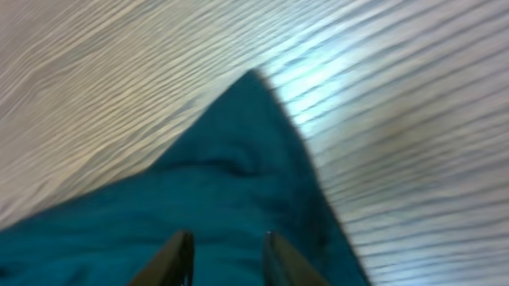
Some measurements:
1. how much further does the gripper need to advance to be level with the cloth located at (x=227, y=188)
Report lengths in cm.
11.8 centimeters.
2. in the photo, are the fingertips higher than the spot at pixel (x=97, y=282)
Yes.
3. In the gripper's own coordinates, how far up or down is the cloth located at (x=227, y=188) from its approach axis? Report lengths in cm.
Down by 5.9 centimeters.
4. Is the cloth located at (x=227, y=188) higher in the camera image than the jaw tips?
Yes.
